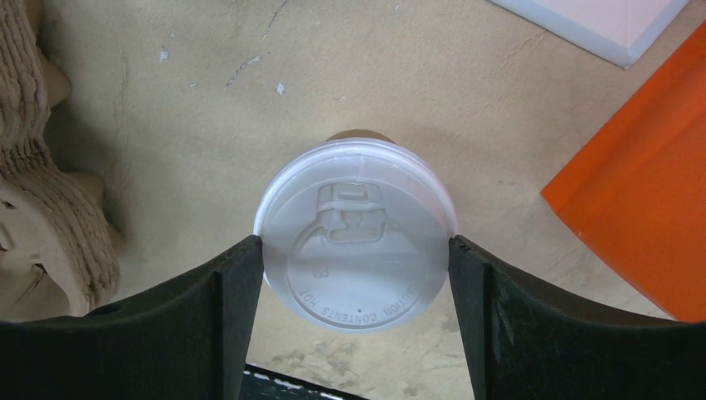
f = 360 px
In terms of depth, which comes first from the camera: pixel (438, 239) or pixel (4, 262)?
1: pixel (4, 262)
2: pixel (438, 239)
2: pixel (438, 239)
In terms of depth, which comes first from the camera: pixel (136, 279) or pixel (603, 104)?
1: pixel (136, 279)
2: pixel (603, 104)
2: pixel (603, 104)
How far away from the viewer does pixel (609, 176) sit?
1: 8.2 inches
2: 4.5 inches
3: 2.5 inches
1: 8.2 inches
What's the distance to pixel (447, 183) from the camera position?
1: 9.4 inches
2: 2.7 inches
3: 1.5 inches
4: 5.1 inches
1: 9.4 inches
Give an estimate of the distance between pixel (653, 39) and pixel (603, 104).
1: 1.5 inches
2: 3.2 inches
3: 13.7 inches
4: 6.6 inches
1: 1.5 inches
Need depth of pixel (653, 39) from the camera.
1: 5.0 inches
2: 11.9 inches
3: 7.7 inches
3: 7.7 inches
